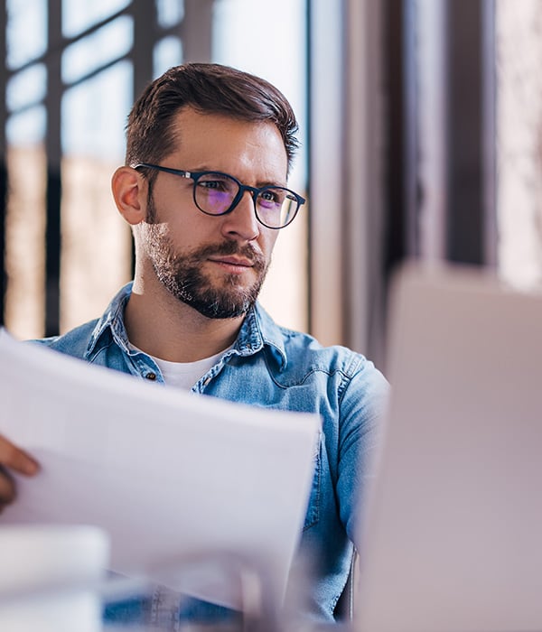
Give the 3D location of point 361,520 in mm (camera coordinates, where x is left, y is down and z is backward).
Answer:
(-121, 272, -1093)

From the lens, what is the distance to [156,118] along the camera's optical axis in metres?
1.38

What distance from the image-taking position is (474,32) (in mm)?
2057

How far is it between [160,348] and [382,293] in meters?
1.10

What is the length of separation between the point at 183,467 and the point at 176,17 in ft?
6.17

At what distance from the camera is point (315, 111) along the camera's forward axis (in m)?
2.38

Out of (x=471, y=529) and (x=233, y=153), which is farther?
(x=233, y=153)

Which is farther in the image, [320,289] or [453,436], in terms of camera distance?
[320,289]

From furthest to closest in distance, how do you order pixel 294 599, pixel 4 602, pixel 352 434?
1. pixel 352 434
2. pixel 294 599
3. pixel 4 602

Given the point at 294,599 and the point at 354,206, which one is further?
the point at 354,206

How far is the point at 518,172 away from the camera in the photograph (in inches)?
82.6

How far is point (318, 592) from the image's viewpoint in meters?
1.12

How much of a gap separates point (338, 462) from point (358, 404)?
0.10 meters

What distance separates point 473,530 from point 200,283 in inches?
35.2

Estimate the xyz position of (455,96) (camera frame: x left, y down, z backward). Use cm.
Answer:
(-47, -56, -209)

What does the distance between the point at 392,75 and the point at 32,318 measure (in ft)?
3.71

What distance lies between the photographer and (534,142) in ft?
6.88

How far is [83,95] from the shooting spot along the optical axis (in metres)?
2.10

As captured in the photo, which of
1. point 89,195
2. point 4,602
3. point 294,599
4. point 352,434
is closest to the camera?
point 4,602

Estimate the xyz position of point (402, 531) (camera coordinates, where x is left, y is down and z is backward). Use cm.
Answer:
(-7, 12, -47)

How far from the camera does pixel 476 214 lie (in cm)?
205

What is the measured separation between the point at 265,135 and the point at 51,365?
2.66ft

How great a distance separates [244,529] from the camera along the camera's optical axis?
23.2 inches
